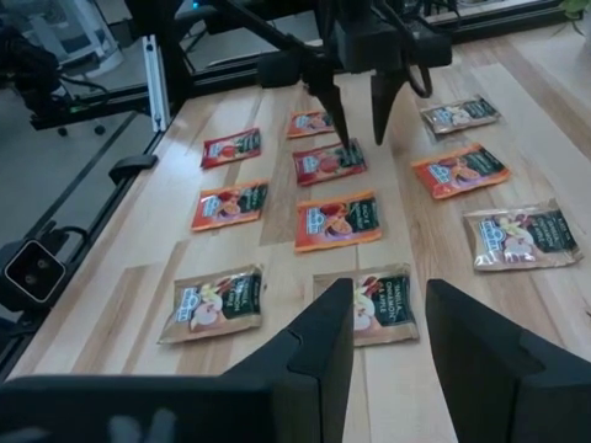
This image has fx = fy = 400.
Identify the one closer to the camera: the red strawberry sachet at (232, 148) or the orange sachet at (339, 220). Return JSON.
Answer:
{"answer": "orange sachet"}
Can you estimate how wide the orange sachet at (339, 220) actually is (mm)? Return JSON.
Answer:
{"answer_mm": 73}
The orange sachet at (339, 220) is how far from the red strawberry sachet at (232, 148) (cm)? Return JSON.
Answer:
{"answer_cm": 22.4}
